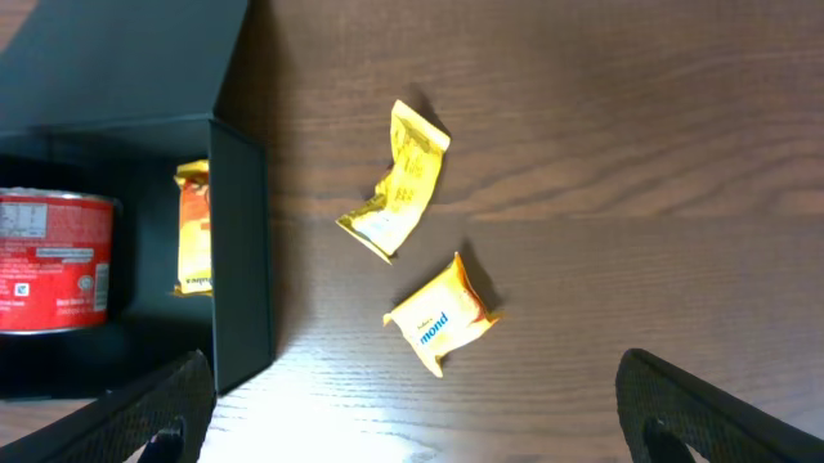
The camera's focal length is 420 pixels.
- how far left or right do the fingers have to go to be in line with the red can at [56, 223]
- Left by 0.247 m
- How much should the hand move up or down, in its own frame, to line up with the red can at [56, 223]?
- Down by 0.044 m
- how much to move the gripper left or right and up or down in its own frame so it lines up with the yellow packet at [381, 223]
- Left by 0.020 m; down by 0.050 m
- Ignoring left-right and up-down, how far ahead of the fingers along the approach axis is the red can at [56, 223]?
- 0.190 m
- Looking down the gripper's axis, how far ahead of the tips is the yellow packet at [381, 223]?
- 0.204 m
